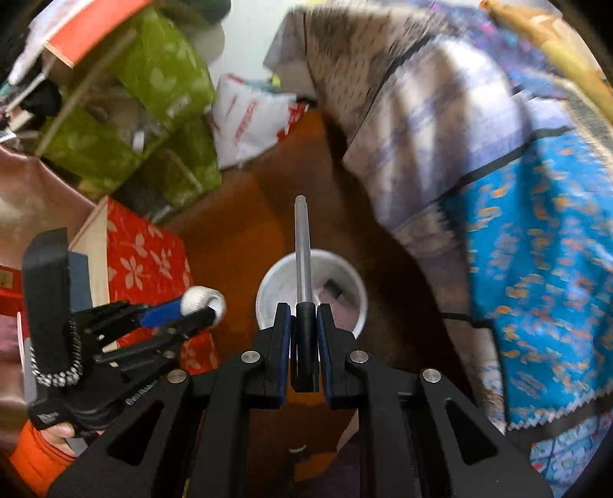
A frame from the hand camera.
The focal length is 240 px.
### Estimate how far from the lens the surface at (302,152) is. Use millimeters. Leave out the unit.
719

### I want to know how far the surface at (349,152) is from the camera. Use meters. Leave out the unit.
0.246

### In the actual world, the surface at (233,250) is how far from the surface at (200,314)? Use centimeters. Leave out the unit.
51.1

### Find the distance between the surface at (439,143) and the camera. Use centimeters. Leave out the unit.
14.9

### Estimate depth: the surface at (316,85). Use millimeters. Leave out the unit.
315

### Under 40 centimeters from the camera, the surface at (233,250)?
no

